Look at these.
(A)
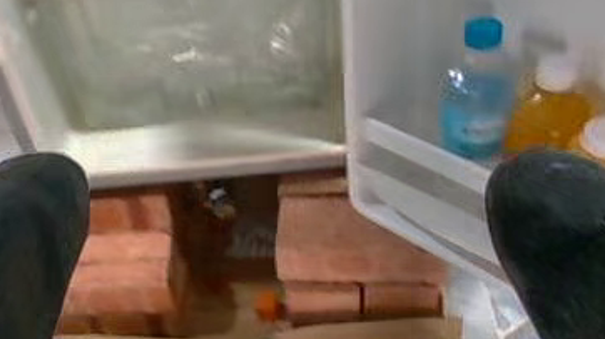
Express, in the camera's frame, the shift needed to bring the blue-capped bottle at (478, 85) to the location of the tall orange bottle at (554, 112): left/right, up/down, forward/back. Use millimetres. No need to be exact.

right by 48 / down by 24 / back by 33

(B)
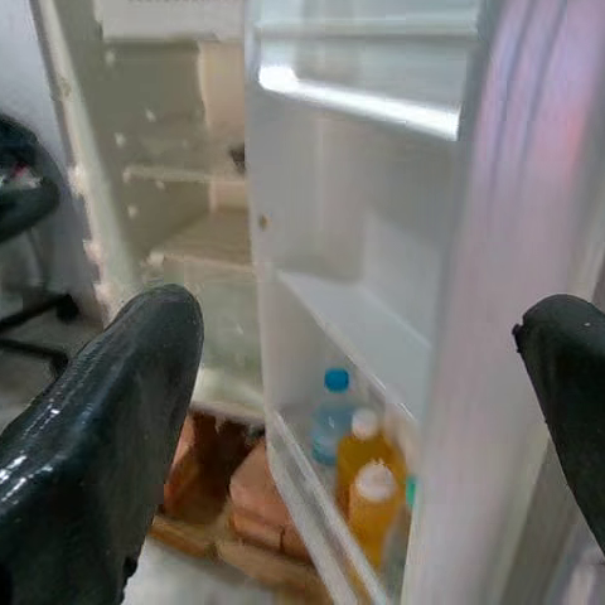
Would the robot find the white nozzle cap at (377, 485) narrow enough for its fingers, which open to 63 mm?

Yes.

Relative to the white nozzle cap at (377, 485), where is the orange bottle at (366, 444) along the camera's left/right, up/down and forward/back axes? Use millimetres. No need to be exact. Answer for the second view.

left by 9 / up by 32 / forward by 32

